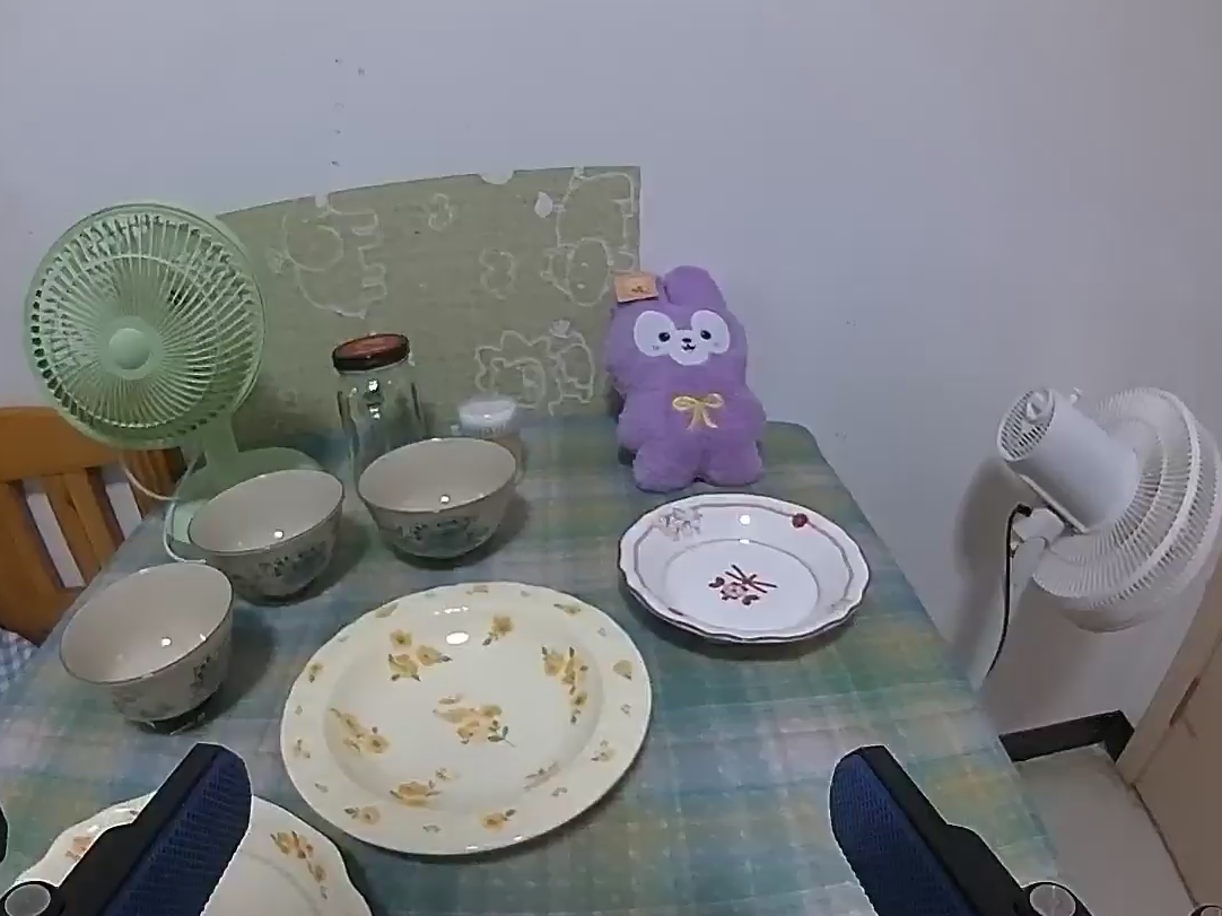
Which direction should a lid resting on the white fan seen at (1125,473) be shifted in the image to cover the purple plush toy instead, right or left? Left
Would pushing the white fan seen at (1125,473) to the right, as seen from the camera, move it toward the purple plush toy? No
